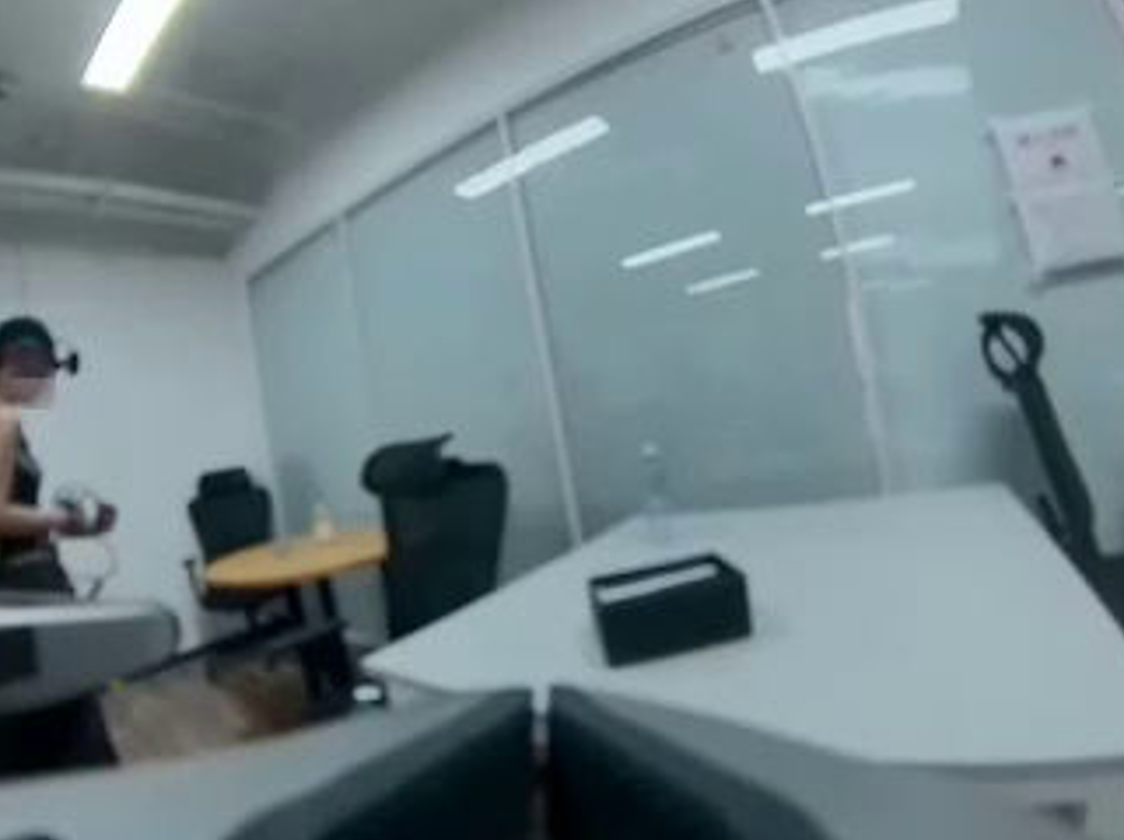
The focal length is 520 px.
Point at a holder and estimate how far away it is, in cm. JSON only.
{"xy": [670, 603], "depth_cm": 63.5}
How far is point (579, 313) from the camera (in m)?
1.884
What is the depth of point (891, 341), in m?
1.335
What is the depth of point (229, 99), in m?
2.620
